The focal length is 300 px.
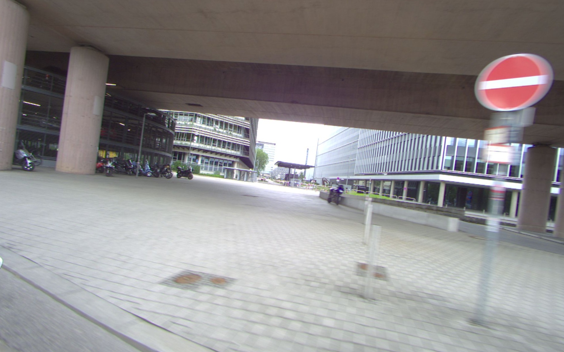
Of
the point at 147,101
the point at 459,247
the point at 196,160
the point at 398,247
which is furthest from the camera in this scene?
the point at 196,160

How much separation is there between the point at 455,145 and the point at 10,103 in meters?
57.0

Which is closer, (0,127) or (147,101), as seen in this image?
(0,127)

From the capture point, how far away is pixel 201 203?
10.7 metres

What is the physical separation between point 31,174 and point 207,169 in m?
48.8

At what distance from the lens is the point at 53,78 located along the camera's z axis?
21348mm

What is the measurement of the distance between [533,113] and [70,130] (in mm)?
20867

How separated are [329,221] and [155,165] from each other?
25.6 metres

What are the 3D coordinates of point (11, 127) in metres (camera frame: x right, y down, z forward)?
(-12.64, -2.17, 14.01)

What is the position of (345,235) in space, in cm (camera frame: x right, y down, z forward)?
(162, 147, 764)

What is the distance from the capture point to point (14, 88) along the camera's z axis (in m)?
14.0

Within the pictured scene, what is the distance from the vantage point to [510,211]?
49.8 m

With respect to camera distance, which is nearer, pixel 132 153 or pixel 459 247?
pixel 459 247

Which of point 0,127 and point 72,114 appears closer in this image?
point 0,127

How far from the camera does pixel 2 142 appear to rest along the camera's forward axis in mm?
13646

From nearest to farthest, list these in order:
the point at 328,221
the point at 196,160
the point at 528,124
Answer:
1. the point at 528,124
2. the point at 328,221
3. the point at 196,160

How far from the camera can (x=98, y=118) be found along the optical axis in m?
18.6

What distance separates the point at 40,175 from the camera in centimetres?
1421

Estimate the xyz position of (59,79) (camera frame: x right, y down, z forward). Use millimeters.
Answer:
(-15949, -6615, 21585)

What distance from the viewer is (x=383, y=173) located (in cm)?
7592

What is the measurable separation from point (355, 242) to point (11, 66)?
55.1 feet

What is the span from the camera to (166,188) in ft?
50.4

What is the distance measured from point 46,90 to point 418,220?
2516 cm
